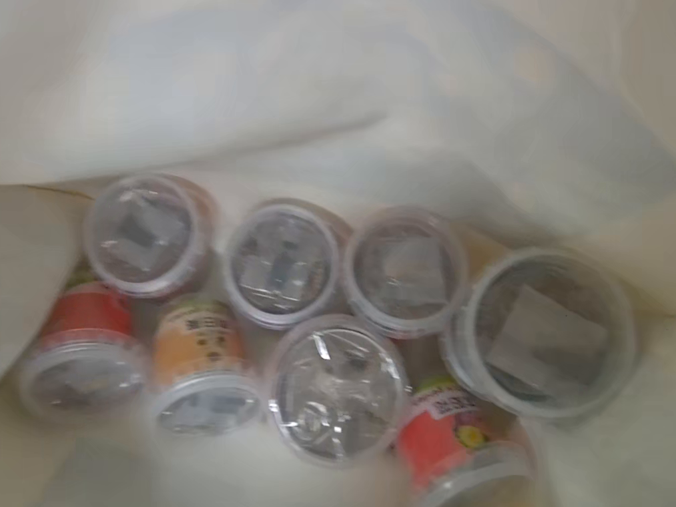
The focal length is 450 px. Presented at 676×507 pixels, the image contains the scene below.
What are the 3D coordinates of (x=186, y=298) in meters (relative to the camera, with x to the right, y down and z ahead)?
(-0.087, 0.025, 0.249)

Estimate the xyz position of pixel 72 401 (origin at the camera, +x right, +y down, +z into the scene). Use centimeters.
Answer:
(-14.9, 7.7, 23.2)

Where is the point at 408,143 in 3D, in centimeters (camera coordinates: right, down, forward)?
(3.1, -4.6, 21.7)

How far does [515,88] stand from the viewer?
15.7 centimetres

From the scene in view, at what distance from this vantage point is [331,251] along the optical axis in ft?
0.847

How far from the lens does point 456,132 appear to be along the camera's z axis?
0.193m

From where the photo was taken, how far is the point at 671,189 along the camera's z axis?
0.150m

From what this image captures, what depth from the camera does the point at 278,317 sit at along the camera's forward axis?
24.3cm

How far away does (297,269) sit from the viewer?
0.842 ft

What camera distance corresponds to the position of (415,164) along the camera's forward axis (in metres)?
0.229

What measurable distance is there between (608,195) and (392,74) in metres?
0.085

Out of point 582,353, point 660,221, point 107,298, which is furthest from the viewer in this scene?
point 107,298

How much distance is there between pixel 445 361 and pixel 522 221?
0.279 ft

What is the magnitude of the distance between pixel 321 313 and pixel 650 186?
0.512ft

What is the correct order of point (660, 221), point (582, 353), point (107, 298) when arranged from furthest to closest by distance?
point (107, 298)
point (582, 353)
point (660, 221)

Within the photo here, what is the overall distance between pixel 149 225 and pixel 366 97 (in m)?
0.141

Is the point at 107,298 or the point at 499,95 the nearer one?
the point at 499,95

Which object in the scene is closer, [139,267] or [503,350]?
[503,350]

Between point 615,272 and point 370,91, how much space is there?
4.72 inches

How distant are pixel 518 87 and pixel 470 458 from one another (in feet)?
0.530

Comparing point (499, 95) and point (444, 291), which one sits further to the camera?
point (444, 291)

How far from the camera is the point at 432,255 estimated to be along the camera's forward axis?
0.251 metres

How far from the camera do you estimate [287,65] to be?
0.163 meters
